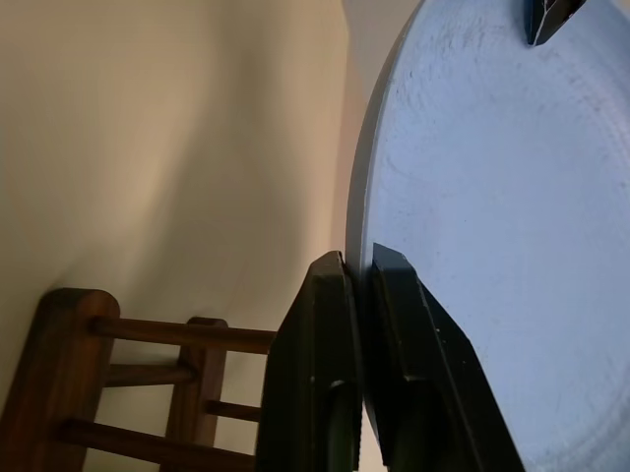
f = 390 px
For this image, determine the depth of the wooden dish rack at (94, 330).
approx. 6.1 in
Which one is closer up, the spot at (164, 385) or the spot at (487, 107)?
the spot at (487, 107)
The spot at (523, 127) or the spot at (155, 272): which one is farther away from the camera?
the spot at (155, 272)
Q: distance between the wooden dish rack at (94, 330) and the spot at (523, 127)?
approx. 7.4 in
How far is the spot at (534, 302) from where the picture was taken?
approx. 5.6 in
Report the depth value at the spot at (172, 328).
approx. 5.8 in
